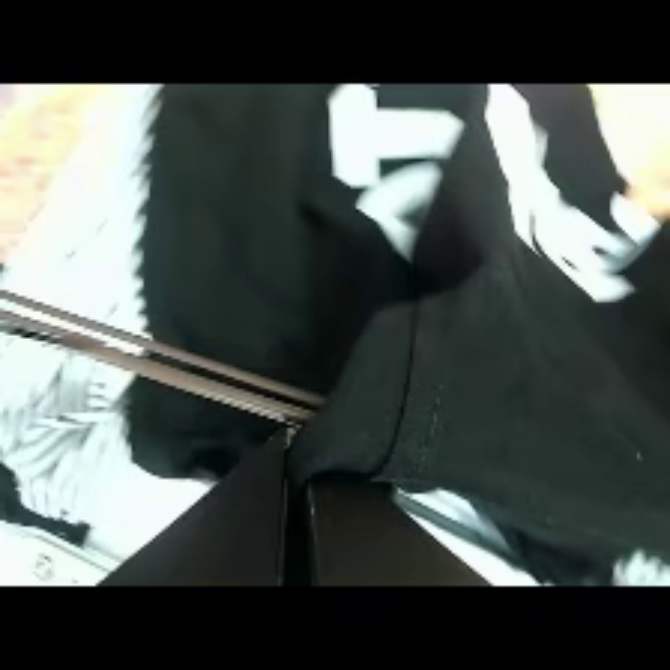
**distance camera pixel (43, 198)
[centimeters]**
I'd estimate 42.9 cm.

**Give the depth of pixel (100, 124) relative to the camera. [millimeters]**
Somewhere near 416 mm.

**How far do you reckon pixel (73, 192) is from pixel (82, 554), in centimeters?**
25.1 cm

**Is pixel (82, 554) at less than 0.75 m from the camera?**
yes

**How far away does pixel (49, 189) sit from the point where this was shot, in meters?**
It's roughly 0.428 m from the lens.

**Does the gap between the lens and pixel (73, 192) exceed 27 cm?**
yes

